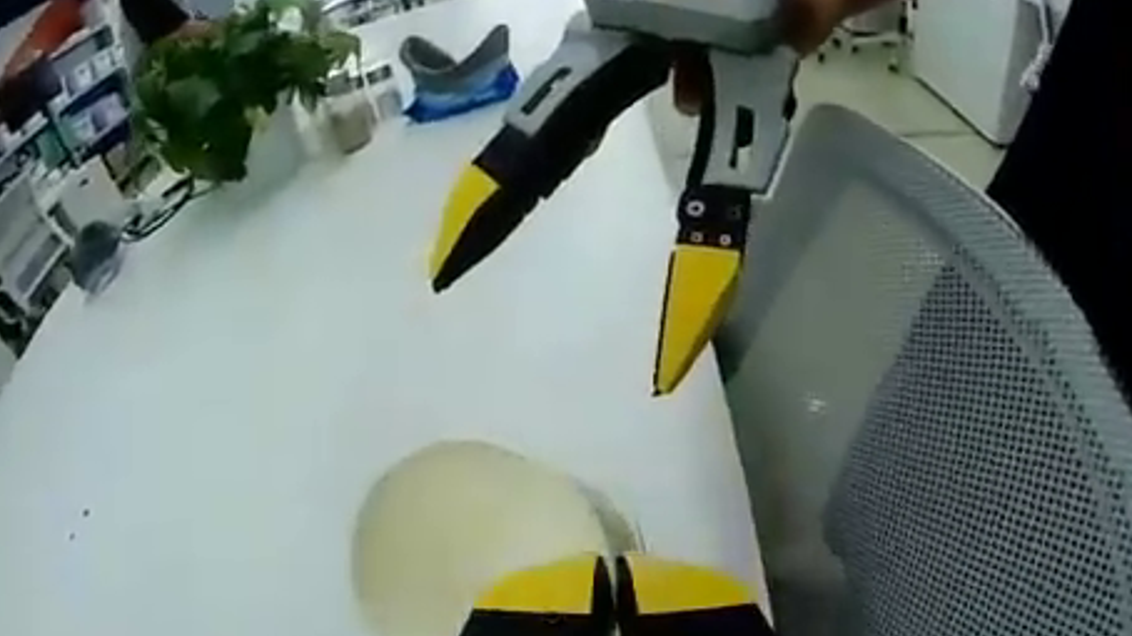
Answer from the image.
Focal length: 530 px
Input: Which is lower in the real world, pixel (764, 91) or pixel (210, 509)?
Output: Pixel (210, 509).
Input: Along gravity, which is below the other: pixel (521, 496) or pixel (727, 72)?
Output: Pixel (521, 496).
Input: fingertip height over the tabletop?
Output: 16.0 cm.
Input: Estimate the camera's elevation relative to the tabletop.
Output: 28.2 cm.
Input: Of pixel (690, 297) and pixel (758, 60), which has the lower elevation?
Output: Pixel (690, 297).
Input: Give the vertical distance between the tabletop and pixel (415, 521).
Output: 16.9 cm.
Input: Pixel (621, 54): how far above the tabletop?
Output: 21.4 cm.
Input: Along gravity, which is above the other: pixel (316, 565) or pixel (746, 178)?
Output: Pixel (746, 178).
